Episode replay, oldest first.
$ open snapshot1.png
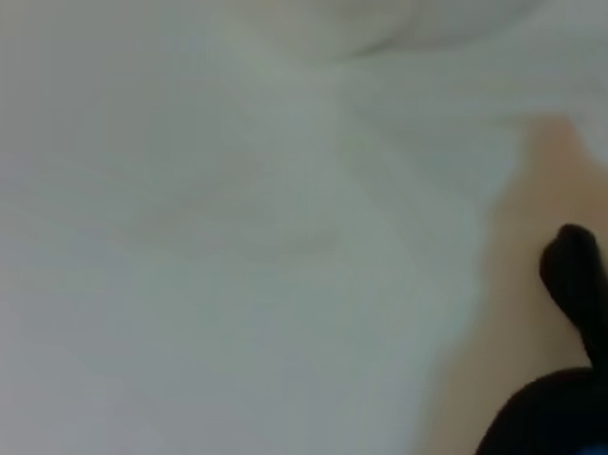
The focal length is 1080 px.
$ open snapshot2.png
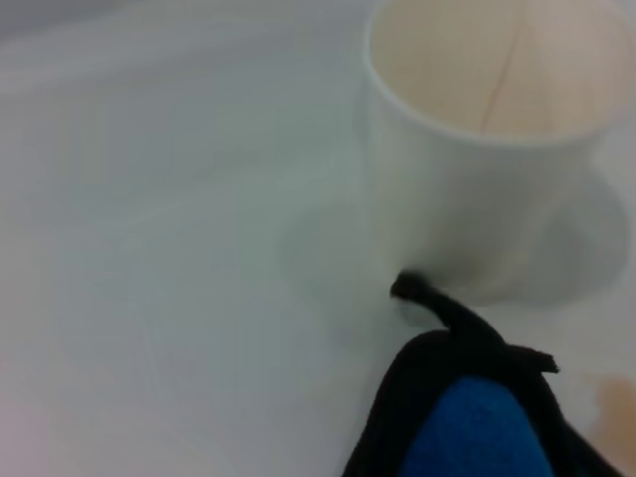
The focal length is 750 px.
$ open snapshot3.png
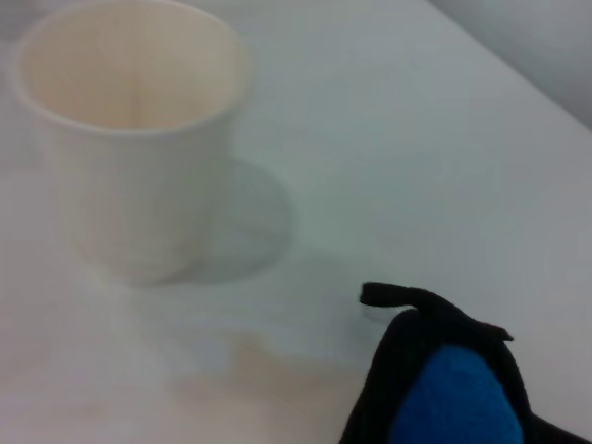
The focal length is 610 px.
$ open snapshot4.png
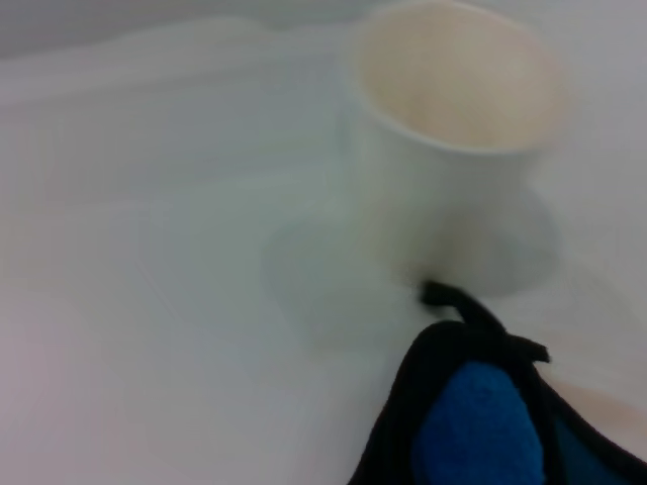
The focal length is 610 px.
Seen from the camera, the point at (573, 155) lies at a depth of 28 cm.
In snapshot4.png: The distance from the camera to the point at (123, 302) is 21 cm.
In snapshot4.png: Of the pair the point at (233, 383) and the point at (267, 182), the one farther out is the point at (267, 182).
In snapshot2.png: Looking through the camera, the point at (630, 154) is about 27 cm away.
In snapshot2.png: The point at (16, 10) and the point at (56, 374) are 17 cm apart.
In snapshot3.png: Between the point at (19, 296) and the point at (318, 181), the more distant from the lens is the point at (318, 181).
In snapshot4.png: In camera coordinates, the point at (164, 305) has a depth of 21 cm.
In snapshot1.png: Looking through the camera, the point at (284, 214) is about 23 cm away.
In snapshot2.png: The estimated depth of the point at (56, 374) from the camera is 22 cm.
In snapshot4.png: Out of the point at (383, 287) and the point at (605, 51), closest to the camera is the point at (383, 287).
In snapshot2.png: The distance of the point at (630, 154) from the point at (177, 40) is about 18 cm.
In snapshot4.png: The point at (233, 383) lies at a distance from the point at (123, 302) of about 5 cm.
